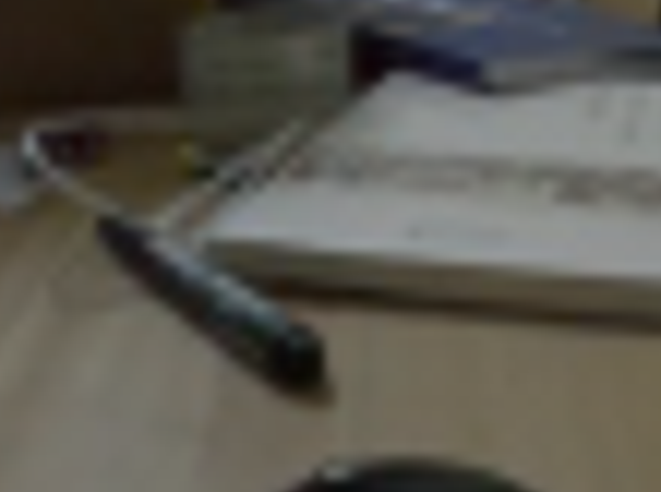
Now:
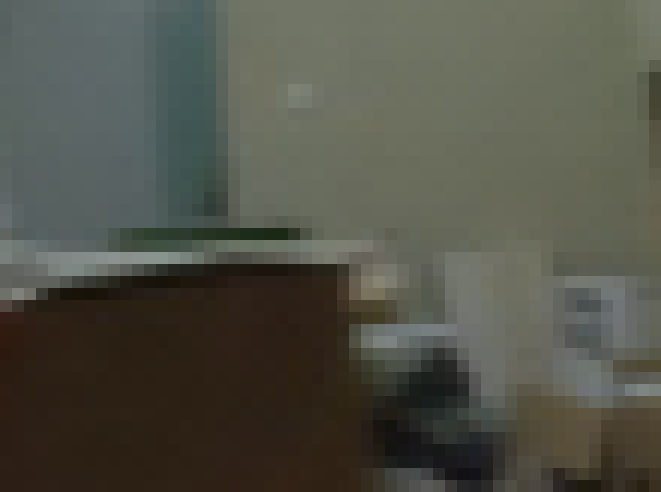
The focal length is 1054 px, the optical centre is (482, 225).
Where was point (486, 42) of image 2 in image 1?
out of view
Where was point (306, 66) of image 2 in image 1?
out of view
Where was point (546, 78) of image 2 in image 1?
out of view
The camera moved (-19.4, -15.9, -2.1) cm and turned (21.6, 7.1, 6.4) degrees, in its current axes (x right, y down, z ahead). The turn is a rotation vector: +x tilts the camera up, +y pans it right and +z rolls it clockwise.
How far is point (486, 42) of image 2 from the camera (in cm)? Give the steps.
Same point in image 1: out of view, so can't triangulate
Depth ≈ 400.1 cm
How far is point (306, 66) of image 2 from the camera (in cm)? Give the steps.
Same point in image 1: out of view, so can't triangulate
Depth ≈ 390.2 cm
